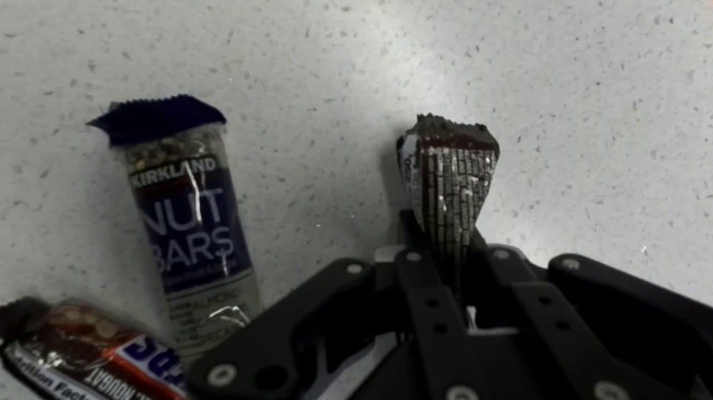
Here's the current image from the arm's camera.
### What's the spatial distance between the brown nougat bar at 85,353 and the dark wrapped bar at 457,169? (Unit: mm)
142 mm.

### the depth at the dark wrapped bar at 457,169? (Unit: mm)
139 mm.

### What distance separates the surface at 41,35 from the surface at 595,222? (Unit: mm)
235 mm.

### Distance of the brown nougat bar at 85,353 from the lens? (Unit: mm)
146 mm.

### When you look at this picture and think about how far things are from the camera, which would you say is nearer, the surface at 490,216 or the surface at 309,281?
The surface at 309,281.

